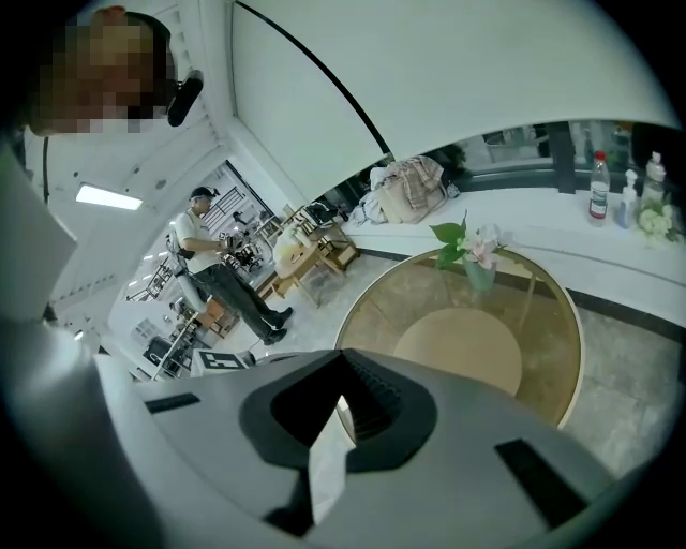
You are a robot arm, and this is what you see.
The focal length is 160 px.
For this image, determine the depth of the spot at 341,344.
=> About 0.491 m.
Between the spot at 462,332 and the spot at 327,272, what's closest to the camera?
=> The spot at 462,332.
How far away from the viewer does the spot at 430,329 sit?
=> About 0.576 m.
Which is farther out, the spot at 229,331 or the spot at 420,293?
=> The spot at 229,331.
